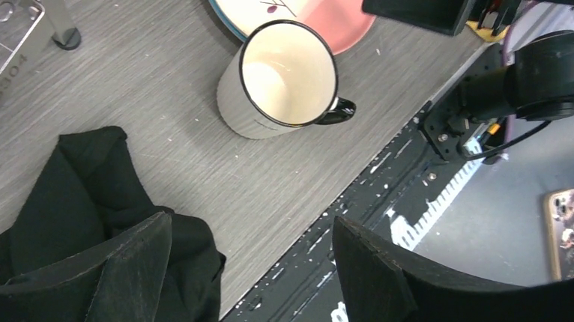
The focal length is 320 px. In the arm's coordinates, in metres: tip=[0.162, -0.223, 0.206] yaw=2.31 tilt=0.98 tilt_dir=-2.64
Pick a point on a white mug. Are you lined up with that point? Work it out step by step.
White mug: pixel (276, 97)
Spot straight below the gripper: (190, 210)
Gap right in the image: about 0.072 m
Gap up in the image: about 0.109 m
Image right, in the arm's axes = (cos(yaw), sin(yaw)) = (cos(2.31), sin(2.31)) = (-0.674, 0.739)
Image up, in the arm's axes = (-sin(yaw), cos(yaw)) = (-0.739, -0.674)
Move = gap right * image right + gap up * image up = 0.072 * (-0.674, 0.739) + 0.109 * (-0.739, -0.674) = (-0.129, -0.020) m
Target = tip + move = (0.162, -0.223) + (-0.129, -0.020) = (0.033, -0.243) m
Length of the move = sqrt((-0.129)^2 + (-0.020)^2) = 0.131 m
Lined up (within 0.02 m)? 0.131 >= 0.02, so no
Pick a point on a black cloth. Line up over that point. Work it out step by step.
Black cloth: pixel (87, 202)
Spot straight below the gripper: (190, 210)
Gap right in the image: about -0.088 m
Gap up in the image: about 0.009 m
Image right, in the arm's axes = (cos(yaw), sin(yaw)) = (cos(2.31), sin(2.31)) = (-0.674, 0.739)
Image up, in the arm's axes = (-sin(yaw), cos(yaw)) = (-0.739, -0.674)
Move = gap right * image right + gap up * image up = -0.088 * (-0.674, 0.739) + 0.009 * (-0.739, -0.674) = (0.053, -0.071) m
Target = tip + move = (0.162, -0.223) + (0.053, -0.071) = (0.215, -0.294) m
Length of the move = sqrt(0.053^2 + (-0.071)^2) = 0.089 m
Lined up before the move (within 0.02 m)? 0.089 >= 0.02, so no
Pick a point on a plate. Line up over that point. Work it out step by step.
Plate: pixel (336, 18)
Spot straight below the gripper: (190, 210)
Gap right in the image: about 0.151 m
Gap up in the image: about 0.212 m
Image right, in the arm's axes = (cos(yaw), sin(yaw)) = (cos(2.31), sin(2.31)) = (-0.674, 0.739)
Image up, in the arm's axes = (-sin(yaw), cos(yaw)) = (-0.739, -0.674)
Move = gap right * image right + gap up * image up = 0.151 * (-0.674, 0.739) + 0.212 * (-0.739, -0.674) = (-0.258, -0.031) m
Target = tip + move = (0.162, -0.223) + (-0.258, -0.031) = (-0.096, -0.254) m
Length of the move = sqrt((-0.258)^2 + (-0.031)^2) = 0.260 m
Lined up before the move (within 0.02 m)? 0.260 >= 0.02, so no
